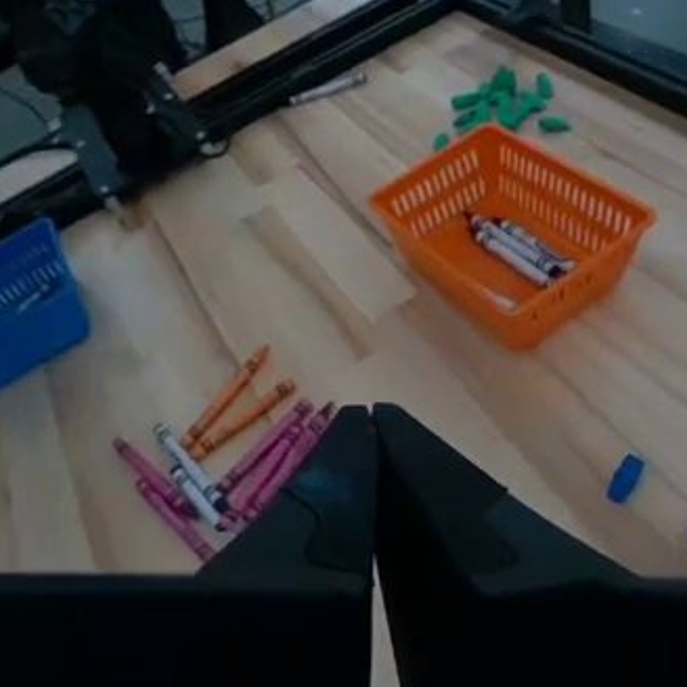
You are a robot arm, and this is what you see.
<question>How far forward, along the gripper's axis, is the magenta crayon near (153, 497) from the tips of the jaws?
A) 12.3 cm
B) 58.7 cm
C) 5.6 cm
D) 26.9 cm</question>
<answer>D) 26.9 cm</answer>
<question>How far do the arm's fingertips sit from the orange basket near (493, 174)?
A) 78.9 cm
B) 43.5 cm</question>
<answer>B) 43.5 cm</answer>
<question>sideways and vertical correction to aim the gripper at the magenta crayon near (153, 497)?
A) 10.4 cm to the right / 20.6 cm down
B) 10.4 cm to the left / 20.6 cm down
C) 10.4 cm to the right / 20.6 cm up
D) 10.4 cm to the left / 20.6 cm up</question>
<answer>B) 10.4 cm to the left / 20.6 cm down</answer>
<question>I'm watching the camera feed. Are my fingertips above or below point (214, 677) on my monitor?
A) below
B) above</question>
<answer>B) above</answer>
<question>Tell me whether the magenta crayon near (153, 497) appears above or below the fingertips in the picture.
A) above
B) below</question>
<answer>B) below</answer>
